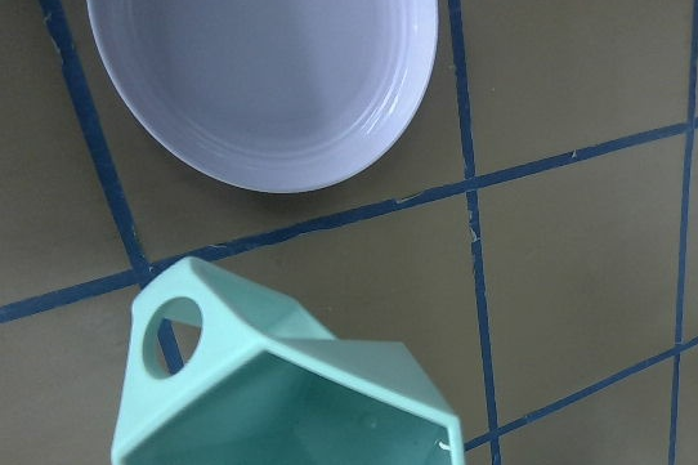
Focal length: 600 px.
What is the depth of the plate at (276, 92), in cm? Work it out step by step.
Real size ≈ 18.1 cm
Edges: (119, 94), (424, 94)
Size in pixels = 424 - 119 = 305 px
Depth = focal length * real size / size in pixels = 600 * 18.1 / 305 = 35.6 cm
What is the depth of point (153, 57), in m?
0.33
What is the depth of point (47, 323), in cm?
35.6
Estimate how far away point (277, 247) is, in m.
0.41
